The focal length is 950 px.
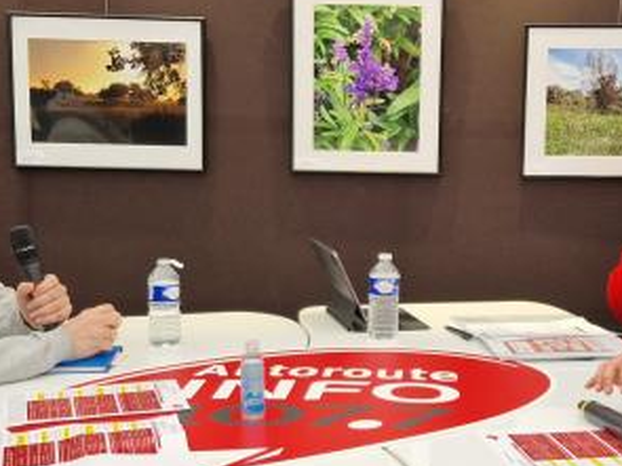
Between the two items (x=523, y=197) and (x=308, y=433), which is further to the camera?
(x=523, y=197)

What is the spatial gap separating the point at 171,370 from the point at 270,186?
1.33 metres

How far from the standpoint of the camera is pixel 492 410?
212cm

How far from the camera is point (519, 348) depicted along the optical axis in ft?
8.80

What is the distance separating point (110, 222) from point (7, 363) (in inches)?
55.8

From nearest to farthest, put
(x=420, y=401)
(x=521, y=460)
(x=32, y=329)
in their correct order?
(x=521, y=460), (x=420, y=401), (x=32, y=329)

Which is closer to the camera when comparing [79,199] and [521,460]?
[521,460]

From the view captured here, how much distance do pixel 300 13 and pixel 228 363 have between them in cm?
157

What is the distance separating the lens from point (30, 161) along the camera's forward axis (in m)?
3.73

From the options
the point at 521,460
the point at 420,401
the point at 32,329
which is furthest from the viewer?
the point at 32,329

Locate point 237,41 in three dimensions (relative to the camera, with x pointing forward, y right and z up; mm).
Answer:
(3669, -274, 735)

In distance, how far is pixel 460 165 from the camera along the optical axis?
3.65m

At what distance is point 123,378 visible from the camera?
2441 mm

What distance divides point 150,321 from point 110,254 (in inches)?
37.4

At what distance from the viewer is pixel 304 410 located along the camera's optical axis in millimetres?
2142

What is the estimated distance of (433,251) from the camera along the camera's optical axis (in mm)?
3688

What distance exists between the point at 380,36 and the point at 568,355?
5.05 feet

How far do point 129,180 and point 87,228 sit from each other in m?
0.25

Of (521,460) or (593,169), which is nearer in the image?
(521,460)

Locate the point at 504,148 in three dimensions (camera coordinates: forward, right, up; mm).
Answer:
(3626, 759, 329)

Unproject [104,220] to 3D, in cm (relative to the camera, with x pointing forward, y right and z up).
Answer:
(378, -79, 5)

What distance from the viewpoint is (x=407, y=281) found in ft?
12.1

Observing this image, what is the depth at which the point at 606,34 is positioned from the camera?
3.51 m
